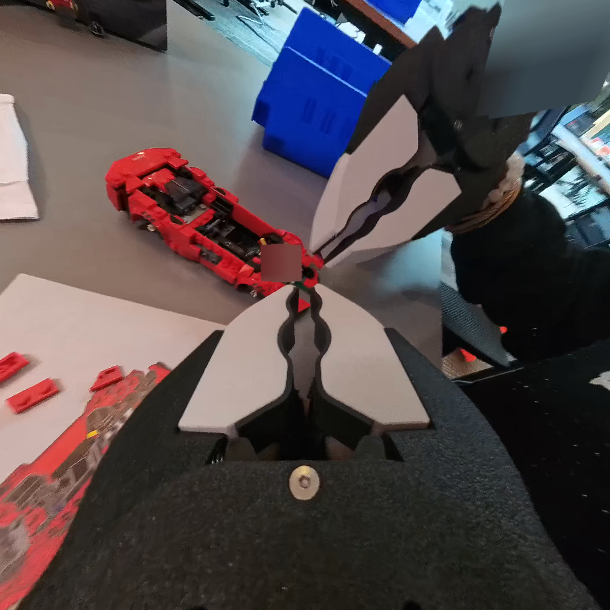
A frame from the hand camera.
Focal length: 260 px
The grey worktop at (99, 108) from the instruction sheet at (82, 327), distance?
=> 9.1 inches
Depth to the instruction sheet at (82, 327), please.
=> 5.8 inches
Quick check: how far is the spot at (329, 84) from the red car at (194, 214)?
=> 7.8 inches
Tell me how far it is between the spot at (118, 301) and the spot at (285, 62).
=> 10.5 inches
